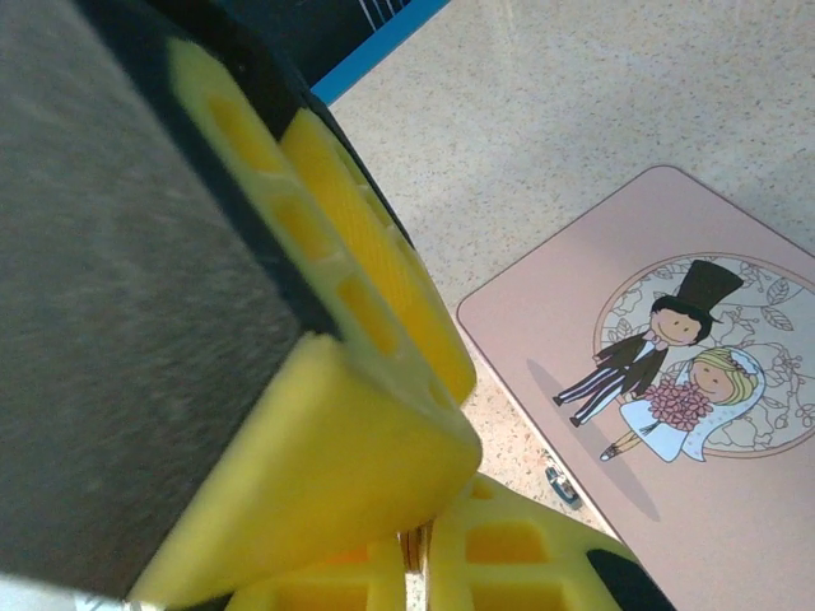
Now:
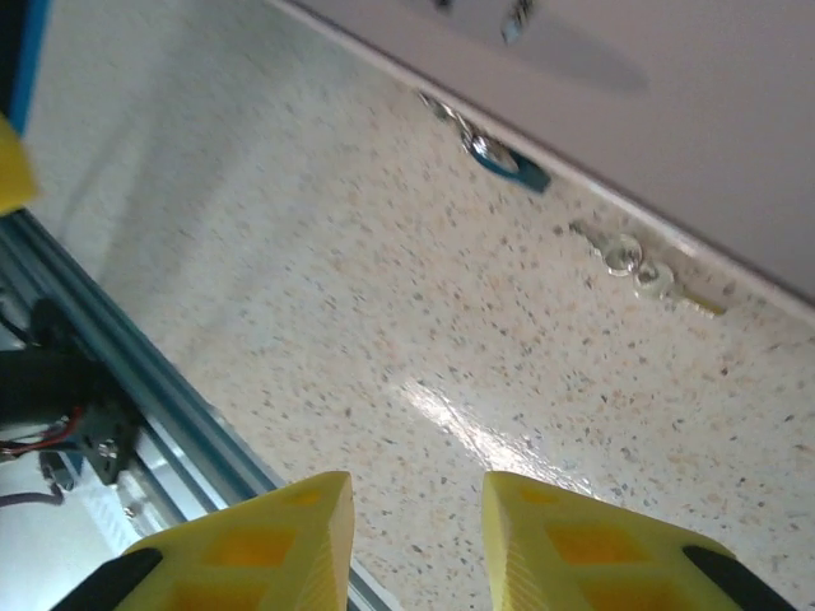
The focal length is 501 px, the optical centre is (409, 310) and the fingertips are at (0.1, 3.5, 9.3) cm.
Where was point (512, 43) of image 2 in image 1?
[602, 461]
